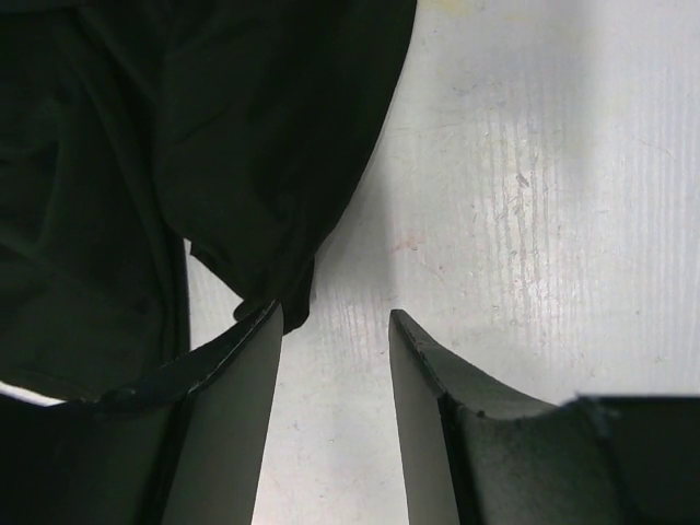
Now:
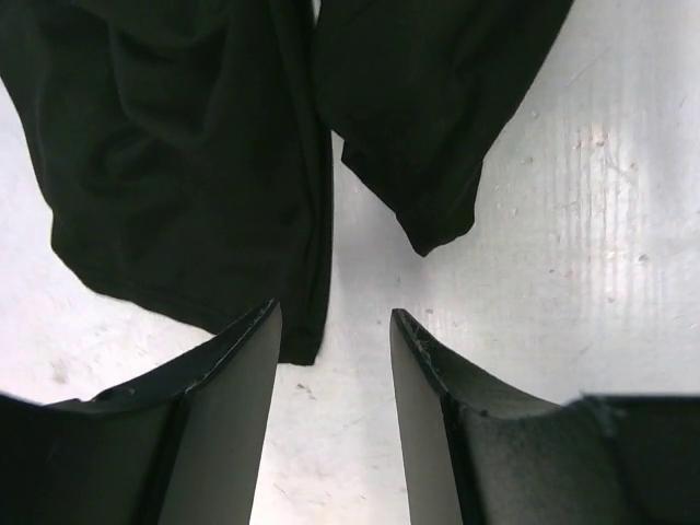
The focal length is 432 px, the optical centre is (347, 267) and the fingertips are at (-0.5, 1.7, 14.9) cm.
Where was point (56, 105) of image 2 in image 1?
out of view
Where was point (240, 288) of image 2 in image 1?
[100, 366]
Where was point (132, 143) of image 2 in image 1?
out of view
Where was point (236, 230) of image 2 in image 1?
[93, 315]
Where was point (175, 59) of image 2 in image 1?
[10, 165]
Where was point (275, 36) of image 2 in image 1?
[110, 153]
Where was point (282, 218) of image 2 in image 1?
[135, 308]
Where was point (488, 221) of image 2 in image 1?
[326, 310]
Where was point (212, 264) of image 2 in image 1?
[72, 344]
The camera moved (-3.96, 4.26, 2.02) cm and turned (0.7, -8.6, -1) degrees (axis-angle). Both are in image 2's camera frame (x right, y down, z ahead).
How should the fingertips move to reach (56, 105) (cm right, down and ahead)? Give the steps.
Same point in image 1: out of view, so can't triangulate
Depth ≈ 20.2 cm
Right of the camera ≈ -13.9 cm
Down from the camera ≈ -7.7 cm
From the fingertips = (right, down, depth) - fingertips = (-13.9, -7.7, 20.2) - (-0.5, 1.7, 14.9) = (-13.4, -9.4, 5.3) cm
Between the fingers? no
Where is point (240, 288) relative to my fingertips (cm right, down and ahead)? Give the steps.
Same point in image 1: (100, 366)
Lens distortion: small
Corrected for the turn = (100, 366) rotated by (-0.7, 8.6, 1) degrees = (178, 361)
Disparity in y = 361 - 288 = 73 px
Pixels from centre = 361 - 267 = 94 px
Depth = (focal length × move down - pixels from centre × move ahead) / disparity = (432 × 4.26 - 94 × 2.02) / 73 = (1840.32 - 189.88) / 73 = 1650.44 / 73 = 22.6 cm
Right of the camera = (x - centre x) × depth / focal length = (240 - 347) × 22.6 / 432 = -5.6 cm
Down from the camera = (y - centre y) × depth / focal length = (288 - 267) × 22.6 / 432 = 1.1 cm
From the fingertips = (right, down, depth) - fingertips = (-5.6, 1.1, 22.6) - (-0.5, 1.7, 14.9) = (-5.1, -0.6, 7.7) cm
Between the fingers? no
